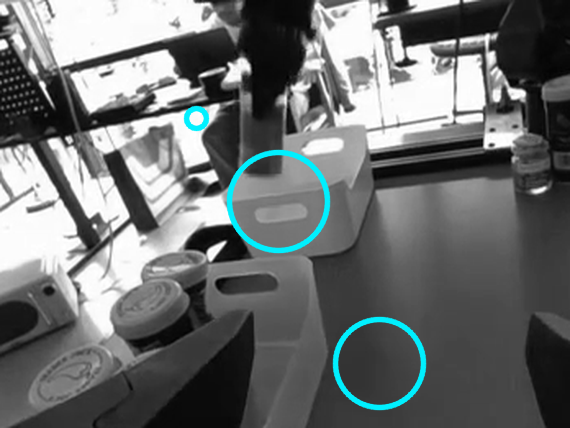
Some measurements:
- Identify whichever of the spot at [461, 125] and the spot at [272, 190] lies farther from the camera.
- The spot at [461, 125] is further away.
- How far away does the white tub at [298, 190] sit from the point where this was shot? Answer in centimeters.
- The depth is 54.0 centimeters.
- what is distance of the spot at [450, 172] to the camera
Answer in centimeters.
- Depth: 65.8 centimeters.
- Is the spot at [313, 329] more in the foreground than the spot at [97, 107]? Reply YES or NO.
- YES
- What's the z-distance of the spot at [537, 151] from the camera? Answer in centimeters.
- Approximately 54.7 centimeters.
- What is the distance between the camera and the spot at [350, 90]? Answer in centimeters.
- 283.7 centimeters, roughly.
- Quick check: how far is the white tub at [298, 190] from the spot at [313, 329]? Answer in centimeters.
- About 18.3 centimeters, straight-line.
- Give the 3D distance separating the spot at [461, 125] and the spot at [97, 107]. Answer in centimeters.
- About 183.1 centimeters, straight-line.
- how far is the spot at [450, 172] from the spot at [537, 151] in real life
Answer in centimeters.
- About 12.7 centimeters, straight-line.
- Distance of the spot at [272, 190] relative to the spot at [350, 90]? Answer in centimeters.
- ~237.8 centimeters
